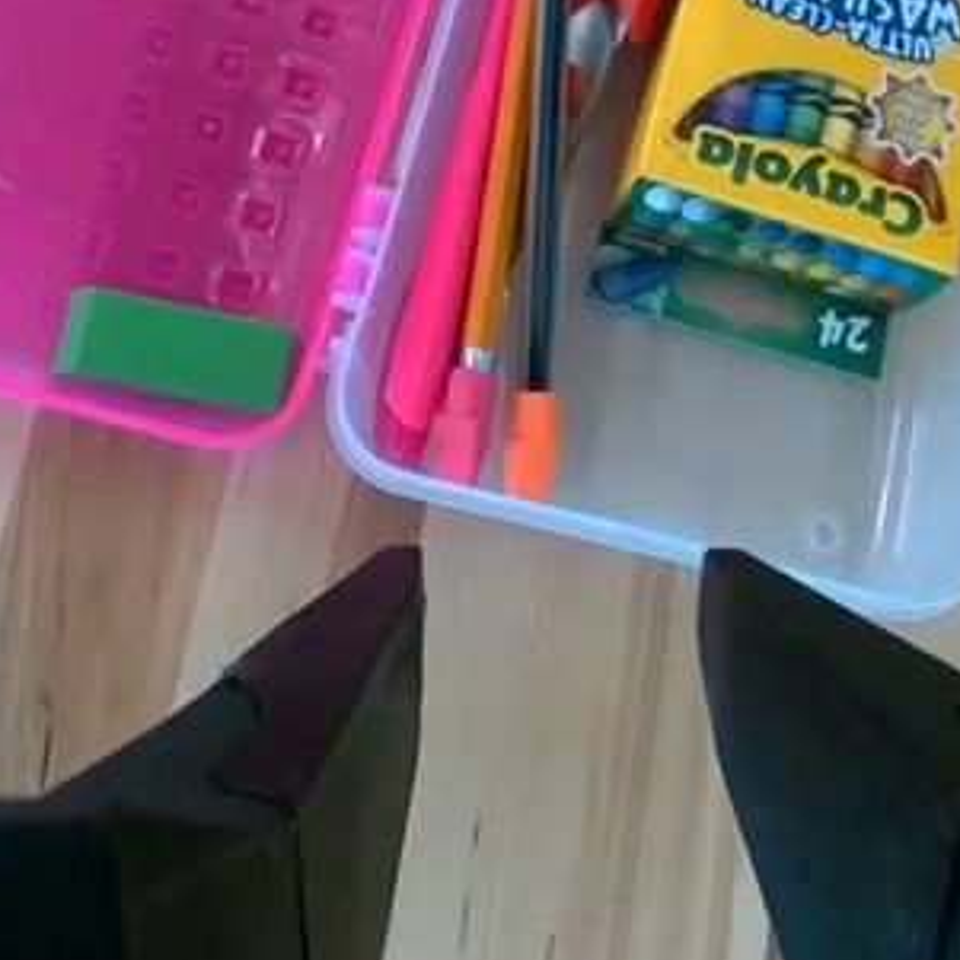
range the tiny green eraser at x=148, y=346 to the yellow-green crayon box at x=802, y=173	14.1 cm.
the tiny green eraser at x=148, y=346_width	1.9 cm.
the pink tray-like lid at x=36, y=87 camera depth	23.6 cm.
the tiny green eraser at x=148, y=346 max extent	4.7 cm.
